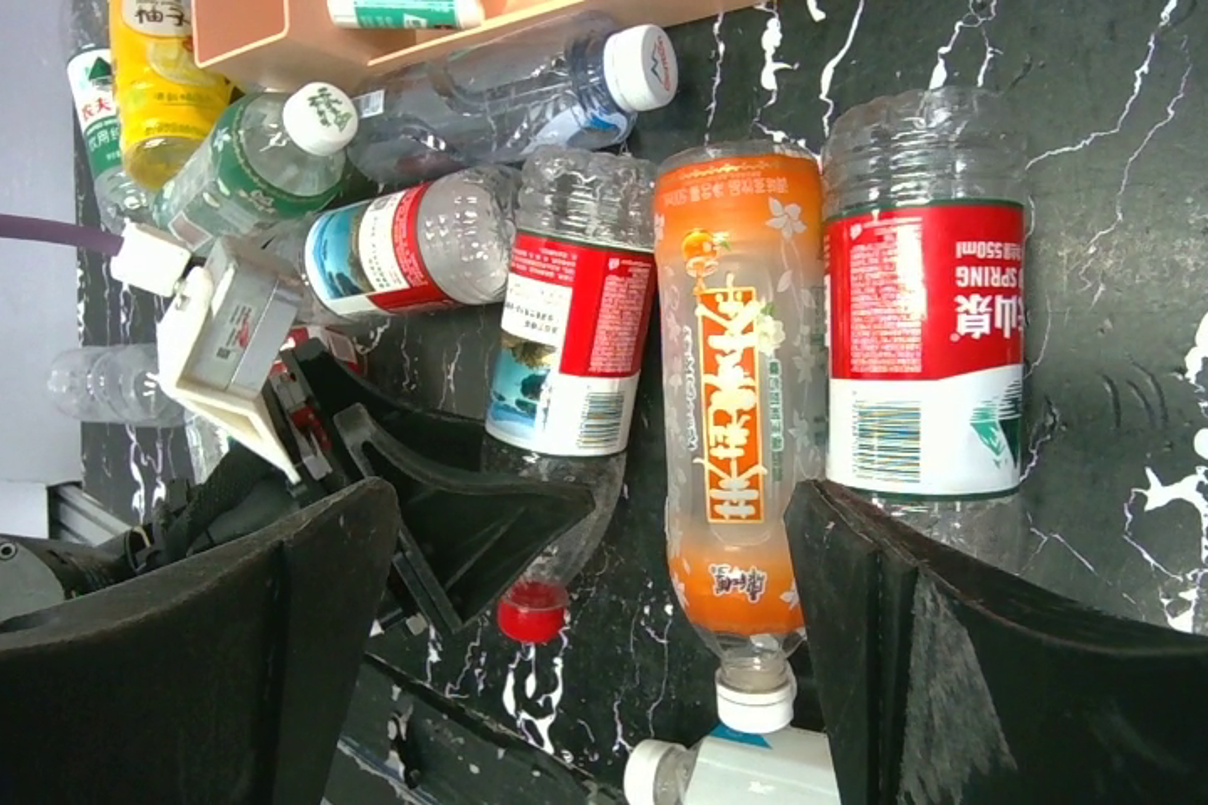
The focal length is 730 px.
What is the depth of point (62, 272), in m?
0.70
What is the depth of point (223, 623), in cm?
8.5
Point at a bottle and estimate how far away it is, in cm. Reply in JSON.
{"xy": [552, 84], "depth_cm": 30.4}
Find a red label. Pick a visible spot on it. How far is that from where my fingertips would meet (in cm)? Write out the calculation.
Where the fingertips would meet: at (589, 494), depth ≈ 14.9 cm
Red label: at (923, 260), depth ≈ 21.8 cm
Ahead = object depth - fingertip depth = 21.8 - 14.9 = 6.9 cm
Right of the fingertips ≈ 9.7 cm
Down from the fingertips ≈ -6.2 cm
Total distance = √(ahead² + right² + down²) = √(6.9² + 9.7² + (-6.2)²) = 13.4 cm
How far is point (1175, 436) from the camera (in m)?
0.24
